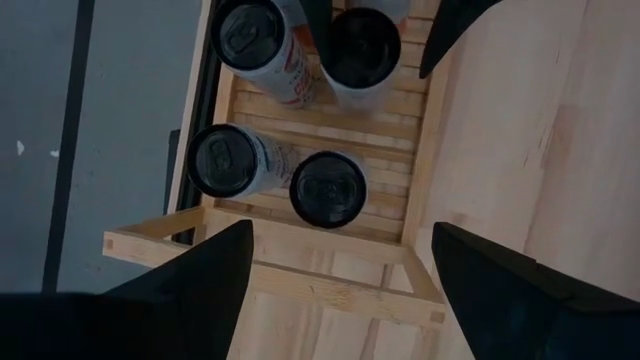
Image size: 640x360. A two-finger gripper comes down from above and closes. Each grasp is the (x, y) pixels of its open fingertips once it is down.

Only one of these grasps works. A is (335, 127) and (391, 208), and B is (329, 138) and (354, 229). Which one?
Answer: B

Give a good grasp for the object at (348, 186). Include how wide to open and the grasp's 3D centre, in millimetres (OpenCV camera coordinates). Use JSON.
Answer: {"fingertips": [[305, 147], [357, 228]], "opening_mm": 76, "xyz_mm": [8, 4, 257]}

